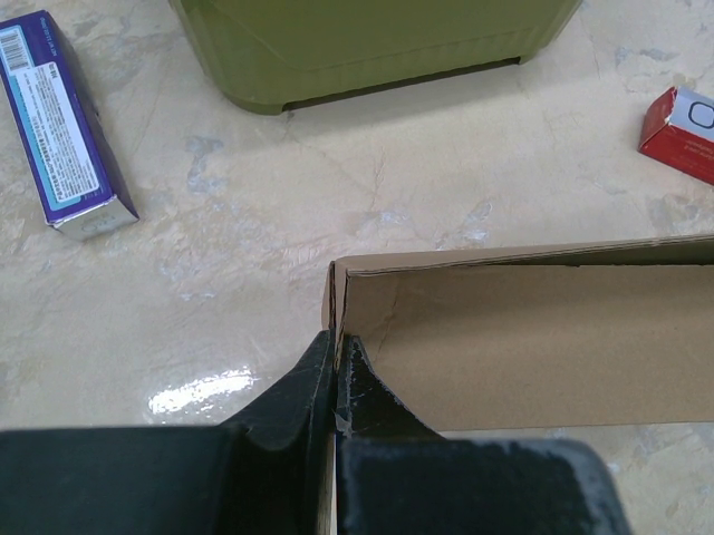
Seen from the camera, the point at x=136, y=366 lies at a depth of 0.313 m.
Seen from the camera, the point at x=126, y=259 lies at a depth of 0.335 m.
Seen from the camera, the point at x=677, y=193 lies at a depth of 0.395 m.
